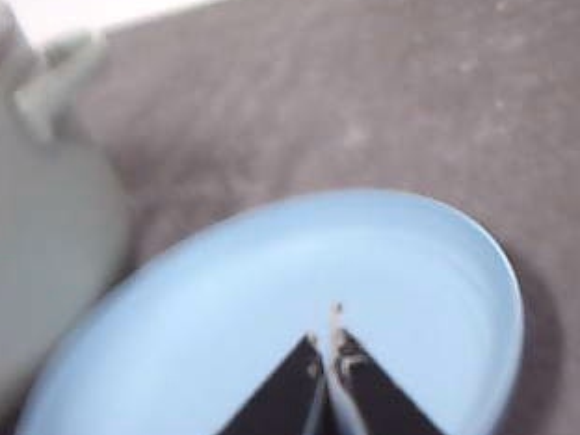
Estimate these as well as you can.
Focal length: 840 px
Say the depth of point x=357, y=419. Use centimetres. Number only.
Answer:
9.9
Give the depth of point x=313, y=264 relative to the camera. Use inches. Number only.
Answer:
15.3
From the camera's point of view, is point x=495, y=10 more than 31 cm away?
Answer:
yep
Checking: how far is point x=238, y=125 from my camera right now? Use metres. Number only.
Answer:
0.574
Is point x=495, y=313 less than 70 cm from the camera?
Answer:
yep
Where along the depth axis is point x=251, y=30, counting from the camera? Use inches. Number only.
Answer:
28.5
